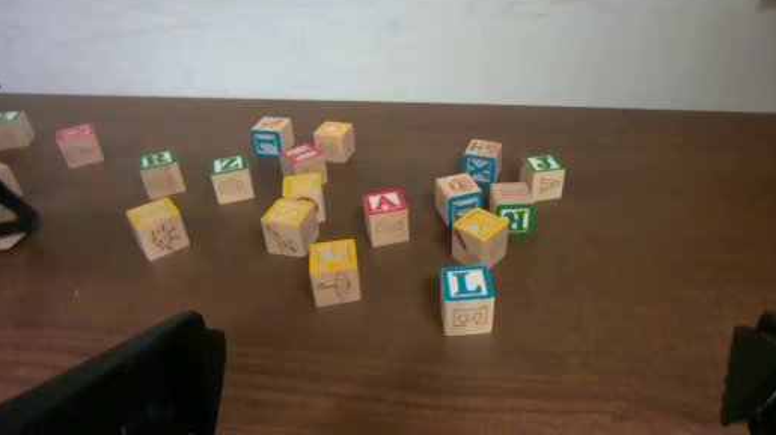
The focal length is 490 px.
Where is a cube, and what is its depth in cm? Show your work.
Pixel: (464, 282)
Edge pixels: (466, 267), (469, 335)
Size in the image = √((469 - 466)² + (335 - 267)²) = 68 px
Real size ≈ 4.2 cm
Distance from the camera = focal length · real size / size in the image = 490 · 4.2 / 68 = 30.3 cm
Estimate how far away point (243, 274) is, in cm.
35.0
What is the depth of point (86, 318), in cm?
31.4
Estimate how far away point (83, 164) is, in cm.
48.1
